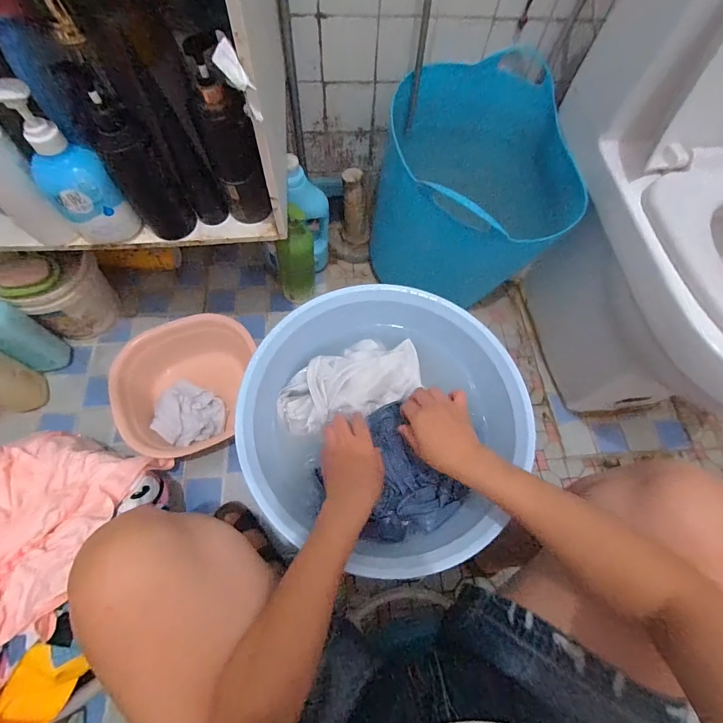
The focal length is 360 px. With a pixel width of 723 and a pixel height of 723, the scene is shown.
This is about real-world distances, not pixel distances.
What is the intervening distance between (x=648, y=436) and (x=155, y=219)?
1.077m

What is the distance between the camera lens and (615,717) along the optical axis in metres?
0.325

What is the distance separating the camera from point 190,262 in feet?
2.953

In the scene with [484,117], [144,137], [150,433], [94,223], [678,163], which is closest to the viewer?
[144,137]

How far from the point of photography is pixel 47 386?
0.779m

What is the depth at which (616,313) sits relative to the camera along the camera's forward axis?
623 mm

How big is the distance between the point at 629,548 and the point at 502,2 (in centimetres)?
90.7

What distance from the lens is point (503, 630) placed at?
0.401 metres

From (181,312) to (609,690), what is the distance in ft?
3.181

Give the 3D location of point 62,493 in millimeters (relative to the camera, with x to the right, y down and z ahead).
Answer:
(-455, 201, 547)

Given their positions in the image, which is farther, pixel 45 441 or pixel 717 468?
pixel 717 468

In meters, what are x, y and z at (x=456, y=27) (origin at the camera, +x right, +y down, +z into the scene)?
(0.187, -0.657, 0.707)

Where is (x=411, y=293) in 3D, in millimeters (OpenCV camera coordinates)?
(79, -108, 568)

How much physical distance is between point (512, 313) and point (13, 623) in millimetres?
1085

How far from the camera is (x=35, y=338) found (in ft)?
2.382

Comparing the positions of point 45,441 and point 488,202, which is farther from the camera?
point 488,202

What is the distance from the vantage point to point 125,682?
284 millimetres

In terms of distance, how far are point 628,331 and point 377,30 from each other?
2.385 ft

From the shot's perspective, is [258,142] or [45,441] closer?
[258,142]

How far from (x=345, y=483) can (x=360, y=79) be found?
0.827 m

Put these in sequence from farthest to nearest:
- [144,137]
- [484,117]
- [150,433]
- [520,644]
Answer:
[484,117]
[150,433]
[144,137]
[520,644]

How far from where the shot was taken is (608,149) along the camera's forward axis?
1.948ft

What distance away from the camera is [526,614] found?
15.71 inches
